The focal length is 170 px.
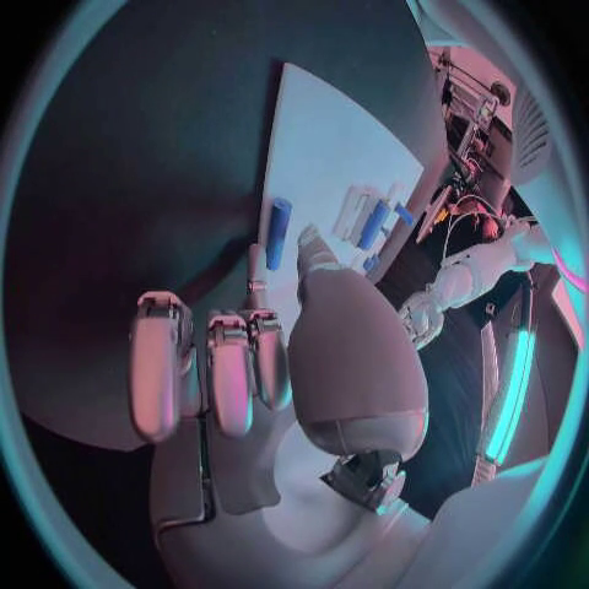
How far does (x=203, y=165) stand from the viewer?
0.073 meters

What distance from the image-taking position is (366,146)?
0.440ft

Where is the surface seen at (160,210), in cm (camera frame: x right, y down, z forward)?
(-7.3, -3.7, 7.1)

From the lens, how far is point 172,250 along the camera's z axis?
9.0 cm

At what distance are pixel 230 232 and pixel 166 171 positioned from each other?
0.188 feet

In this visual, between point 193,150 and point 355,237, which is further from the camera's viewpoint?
point 355,237

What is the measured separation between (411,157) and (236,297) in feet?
1.069

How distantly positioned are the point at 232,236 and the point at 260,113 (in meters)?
0.071

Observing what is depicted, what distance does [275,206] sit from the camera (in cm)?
10.9

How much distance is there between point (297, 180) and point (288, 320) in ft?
0.647

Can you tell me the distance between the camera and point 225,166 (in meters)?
0.082

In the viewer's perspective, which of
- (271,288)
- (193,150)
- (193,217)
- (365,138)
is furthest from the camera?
(271,288)

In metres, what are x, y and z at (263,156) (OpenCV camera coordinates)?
(-0.018, -0.071, 0.092)

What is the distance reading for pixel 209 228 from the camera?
3.95 inches

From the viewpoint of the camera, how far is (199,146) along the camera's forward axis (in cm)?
6.5

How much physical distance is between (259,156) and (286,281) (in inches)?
4.98

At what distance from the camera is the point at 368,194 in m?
0.168

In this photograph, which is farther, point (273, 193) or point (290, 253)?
point (290, 253)

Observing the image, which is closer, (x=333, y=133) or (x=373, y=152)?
(x=333, y=133)

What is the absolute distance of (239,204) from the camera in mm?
105

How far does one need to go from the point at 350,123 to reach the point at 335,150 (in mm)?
24

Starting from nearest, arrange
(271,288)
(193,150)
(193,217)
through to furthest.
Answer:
(193,150) < (193,217) < (271,288)

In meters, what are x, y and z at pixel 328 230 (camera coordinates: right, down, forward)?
(0.044, -0.060, 0.189)
